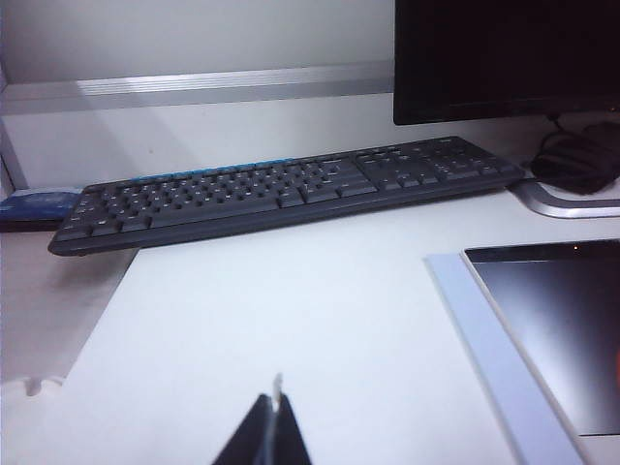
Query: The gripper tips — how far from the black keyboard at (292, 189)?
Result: Around 33.8 centimeters, I'd say.
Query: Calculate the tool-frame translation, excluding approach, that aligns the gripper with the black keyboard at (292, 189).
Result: The gripper should go 1.9 centimeters to the left and 8.8 centimeters down.
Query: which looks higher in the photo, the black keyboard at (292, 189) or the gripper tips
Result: In the photo, the black keyboard at (292, 189) appears higher than the gripper tips.
